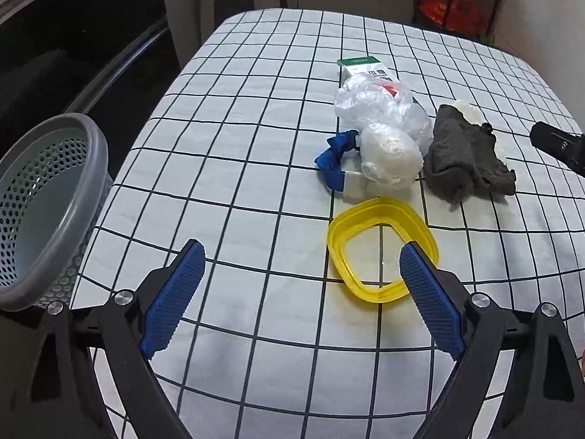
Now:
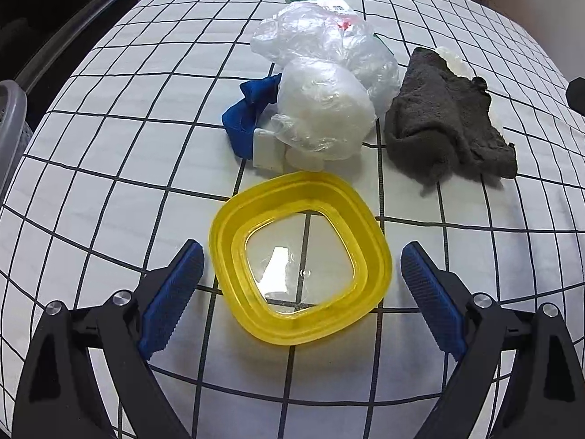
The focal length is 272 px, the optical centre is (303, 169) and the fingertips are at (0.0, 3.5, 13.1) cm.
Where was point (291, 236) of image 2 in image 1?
[372, 240]
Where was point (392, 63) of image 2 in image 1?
[427, 121]
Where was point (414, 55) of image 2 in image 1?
[440, 111]
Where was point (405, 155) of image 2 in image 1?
[438, 184]
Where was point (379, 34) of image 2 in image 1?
[411, 90]
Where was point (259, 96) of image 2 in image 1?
[343, 147]
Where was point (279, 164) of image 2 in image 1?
[361, 193]
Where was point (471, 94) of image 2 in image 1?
[481, 136]
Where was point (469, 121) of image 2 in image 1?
[480, 156]
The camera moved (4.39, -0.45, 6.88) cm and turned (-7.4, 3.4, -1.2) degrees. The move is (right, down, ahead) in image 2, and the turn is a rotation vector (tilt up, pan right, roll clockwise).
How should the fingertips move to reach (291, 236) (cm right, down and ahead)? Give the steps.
Same point in image 1: (372, 240)
Lens distortion: too large to triangulate
Depth by eye: about 12.8 cm
Right of the camera = (x - centre x) * depth / focal length = (291 - 303) * 12.8 / 272 = -0.6 cm
Down from the camera = (y - centre y) * depth / focal length = (236 - 169) * 12.8 / 272 = 3.2 cm
From the fingertips = (right, down, depth) - fingertips = (-0.6, 3.2, 12.8) - (0.0, 3.5, 13.1) = (-0.6, -0.3, -0.3) cm
Between the fingers? yes
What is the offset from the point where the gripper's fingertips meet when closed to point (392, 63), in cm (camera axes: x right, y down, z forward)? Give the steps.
Same point in image 1: (427, 121)
Lens distortion: too large to triangulate
Depth by eye: about 14.3 cm
Right of the camera: about 5.2 cm
Down from the camera: about -6.2 cm
From the fingertips = (right, down, depth) - fingertips = (5.2, -6.2, 14.3) - (0.0, 3.5, 13.1) = (5.2, -9.7, 1.2) cm
Between the fingers? no
